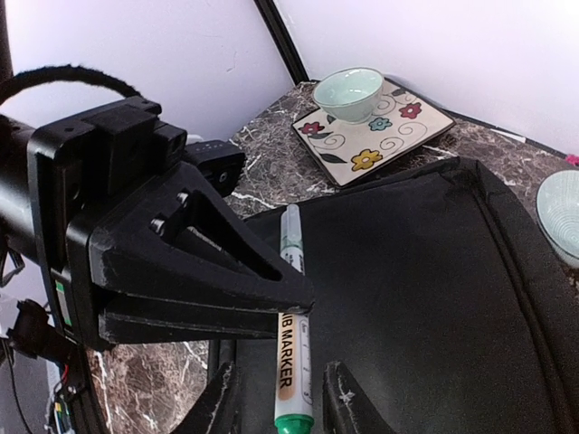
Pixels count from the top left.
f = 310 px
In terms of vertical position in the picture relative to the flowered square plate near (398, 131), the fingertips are further down.
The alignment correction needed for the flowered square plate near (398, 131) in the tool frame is 7.0 inches to the right and 0.7 inches up.
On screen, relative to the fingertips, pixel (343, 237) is higher.
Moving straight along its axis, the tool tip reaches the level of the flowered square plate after 15.4 inches.
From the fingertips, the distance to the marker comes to 0.3 inches.
